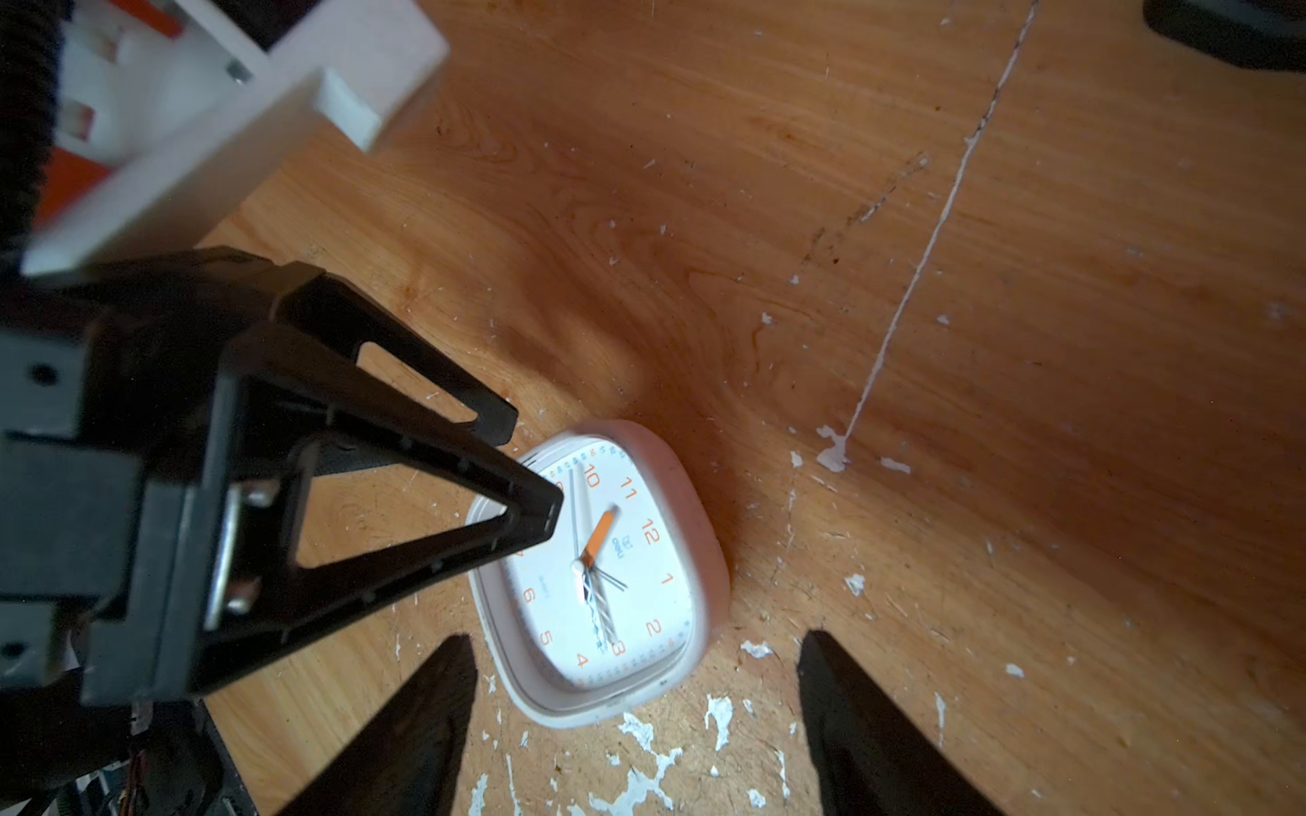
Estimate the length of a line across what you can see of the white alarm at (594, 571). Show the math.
Actual span ≈ 11.1 cm
Edge pixels: (481, 620), (709, 522)
Span in the image = sqrt((709 - 481)^2 + (620 - 522)^2) = 248 px
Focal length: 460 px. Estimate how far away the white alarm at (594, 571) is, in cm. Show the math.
Depth = focal length * actual span / span in the image = 460 * 11.1 / 248 = 20.6 cm
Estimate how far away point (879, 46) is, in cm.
18.9
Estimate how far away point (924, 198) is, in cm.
17.6
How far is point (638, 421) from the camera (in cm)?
21.1
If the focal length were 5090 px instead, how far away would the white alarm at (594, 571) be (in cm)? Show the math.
Depth = focal length * actual span / span in the image = 5090 * 11.1 / 248 = 227.8 cm
